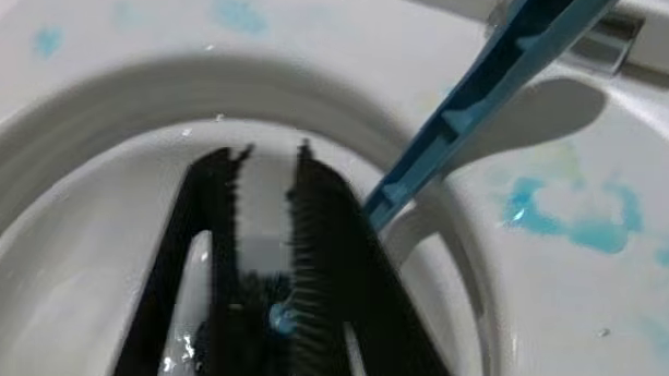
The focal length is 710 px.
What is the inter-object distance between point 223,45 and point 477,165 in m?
0.14

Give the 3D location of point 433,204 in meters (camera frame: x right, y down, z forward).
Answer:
(0.047, 0.008, 0.359)

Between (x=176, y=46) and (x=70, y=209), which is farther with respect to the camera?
(x=70, y=209)

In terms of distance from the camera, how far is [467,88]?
0.28 meters

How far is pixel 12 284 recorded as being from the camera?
391mm

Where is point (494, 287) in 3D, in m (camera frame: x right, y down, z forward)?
(0.064, 0.041, 0.301)

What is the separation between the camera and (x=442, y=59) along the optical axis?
0.34 meters

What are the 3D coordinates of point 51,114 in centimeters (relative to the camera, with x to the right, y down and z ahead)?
(-14.8, -3.9, 35.0)

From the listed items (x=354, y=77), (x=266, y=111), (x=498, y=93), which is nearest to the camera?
(x=498, y=93)

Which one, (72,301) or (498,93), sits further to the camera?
(72,301)

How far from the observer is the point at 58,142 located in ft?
1.21

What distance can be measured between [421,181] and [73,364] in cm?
25.5

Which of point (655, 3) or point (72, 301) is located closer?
point (655, 3)

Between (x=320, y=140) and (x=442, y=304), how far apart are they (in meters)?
0.11

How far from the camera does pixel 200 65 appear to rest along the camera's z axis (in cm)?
35.8

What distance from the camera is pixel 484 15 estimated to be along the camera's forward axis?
0.34 m

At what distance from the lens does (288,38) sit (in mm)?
347

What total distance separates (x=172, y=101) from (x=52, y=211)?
9.9cm

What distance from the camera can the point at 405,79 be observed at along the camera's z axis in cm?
33.4

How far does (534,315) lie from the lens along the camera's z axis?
291mm

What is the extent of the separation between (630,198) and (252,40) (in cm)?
18.0

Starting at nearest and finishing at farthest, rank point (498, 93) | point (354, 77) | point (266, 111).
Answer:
point (498, 93)
point (354, 77)
point (266, 111)

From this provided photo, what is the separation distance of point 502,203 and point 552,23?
86mm
